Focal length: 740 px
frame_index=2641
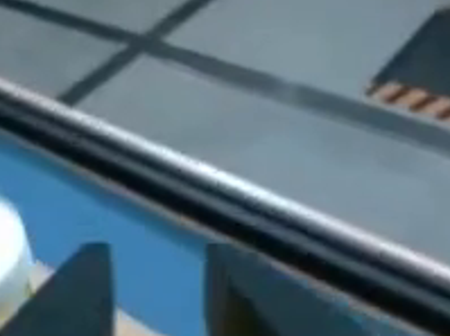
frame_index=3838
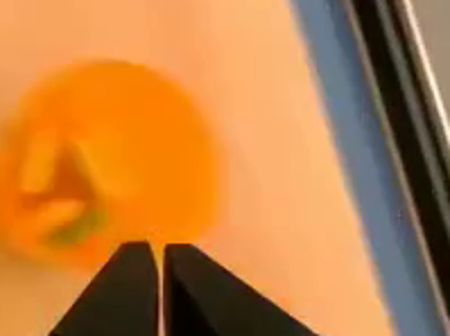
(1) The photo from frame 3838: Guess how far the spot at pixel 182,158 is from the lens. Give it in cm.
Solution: About 22 cm.
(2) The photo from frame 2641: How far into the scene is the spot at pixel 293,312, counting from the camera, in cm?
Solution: The camera is 8 cm from the spot at pixel 293,312.
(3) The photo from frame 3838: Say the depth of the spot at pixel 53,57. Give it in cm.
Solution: The depth is 21 cm.
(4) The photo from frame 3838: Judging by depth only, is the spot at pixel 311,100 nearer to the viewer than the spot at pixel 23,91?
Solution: no
